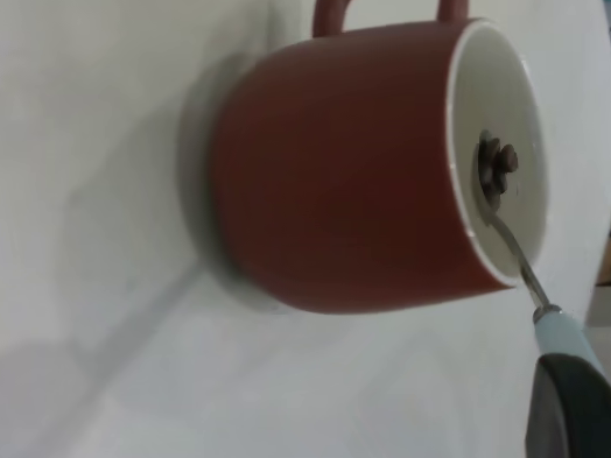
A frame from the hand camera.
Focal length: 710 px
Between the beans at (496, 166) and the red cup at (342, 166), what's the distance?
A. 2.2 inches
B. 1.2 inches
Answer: A. 2.2 inches
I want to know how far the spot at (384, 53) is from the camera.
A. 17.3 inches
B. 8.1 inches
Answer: B. 8.1 inches
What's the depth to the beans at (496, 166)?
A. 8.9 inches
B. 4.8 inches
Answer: A. 8.9 inches
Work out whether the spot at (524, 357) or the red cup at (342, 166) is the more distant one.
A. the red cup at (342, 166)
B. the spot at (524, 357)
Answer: B. the spot at (524, 357)
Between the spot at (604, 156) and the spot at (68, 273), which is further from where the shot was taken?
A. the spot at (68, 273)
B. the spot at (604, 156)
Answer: B. the spot at (604, 156)
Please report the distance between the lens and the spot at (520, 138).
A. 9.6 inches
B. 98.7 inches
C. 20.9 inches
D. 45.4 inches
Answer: A. 9.6 inches
